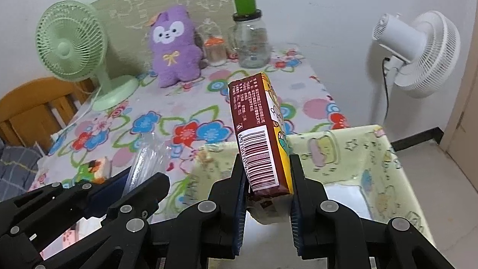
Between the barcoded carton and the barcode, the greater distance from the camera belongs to the barcoded carton.
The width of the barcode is 0.5 inches.
